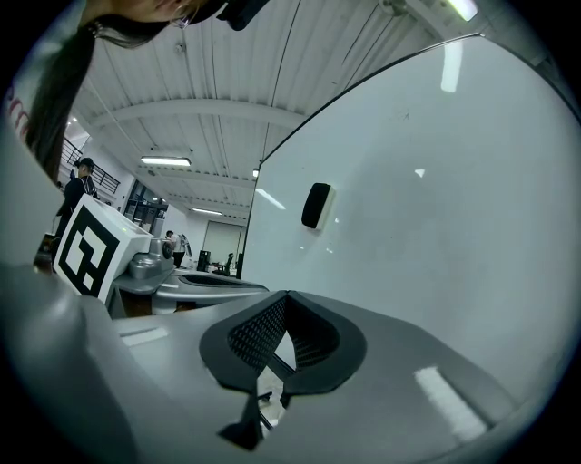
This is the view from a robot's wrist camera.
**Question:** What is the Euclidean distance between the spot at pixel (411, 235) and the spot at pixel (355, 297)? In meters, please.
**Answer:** 0.14 meters or so.

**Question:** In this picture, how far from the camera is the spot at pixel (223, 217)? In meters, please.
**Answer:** Maybe 3.71 meters.

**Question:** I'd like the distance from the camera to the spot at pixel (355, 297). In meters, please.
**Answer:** Depth: 0.22 meters.

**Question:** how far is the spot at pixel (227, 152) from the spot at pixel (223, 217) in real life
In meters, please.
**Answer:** They're about 2.06 meters apart.

